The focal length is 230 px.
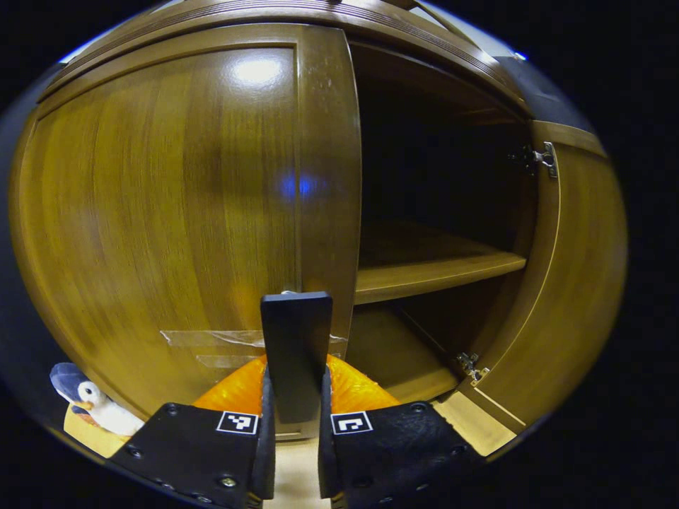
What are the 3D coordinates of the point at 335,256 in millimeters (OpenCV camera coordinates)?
(-2, 2, 121)

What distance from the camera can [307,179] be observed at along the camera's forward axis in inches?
3.91

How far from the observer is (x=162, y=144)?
68 mm

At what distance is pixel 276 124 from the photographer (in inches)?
3.34

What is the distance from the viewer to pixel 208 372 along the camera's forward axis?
120 mm

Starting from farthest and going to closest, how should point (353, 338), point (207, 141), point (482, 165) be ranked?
point (353, 338) → point (482, 165) → point (207, 141)

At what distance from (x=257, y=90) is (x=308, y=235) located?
87 mm

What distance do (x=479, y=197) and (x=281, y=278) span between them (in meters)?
0.308

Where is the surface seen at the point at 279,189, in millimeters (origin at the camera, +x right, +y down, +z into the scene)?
(-27, -34, 96)

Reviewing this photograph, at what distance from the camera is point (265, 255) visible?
0.106m

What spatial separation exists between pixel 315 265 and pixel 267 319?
42 millimetres

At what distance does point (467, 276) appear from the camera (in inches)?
6.99

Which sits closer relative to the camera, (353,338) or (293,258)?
(293,258)

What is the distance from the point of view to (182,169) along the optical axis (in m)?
0.076

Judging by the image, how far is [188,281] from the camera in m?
0.097

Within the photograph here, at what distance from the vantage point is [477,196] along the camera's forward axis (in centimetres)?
28.2

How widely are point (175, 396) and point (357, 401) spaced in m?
0.167

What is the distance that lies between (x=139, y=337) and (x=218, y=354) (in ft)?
0.187

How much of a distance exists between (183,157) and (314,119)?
0.065m

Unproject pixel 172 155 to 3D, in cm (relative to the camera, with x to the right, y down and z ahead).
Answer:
(-7.2, -5.2, 7.2)

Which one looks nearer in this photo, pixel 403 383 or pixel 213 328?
pixel 213 328

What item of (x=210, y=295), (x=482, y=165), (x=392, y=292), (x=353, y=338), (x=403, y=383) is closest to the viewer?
(x=210, y=295)

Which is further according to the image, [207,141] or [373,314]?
[373,314]
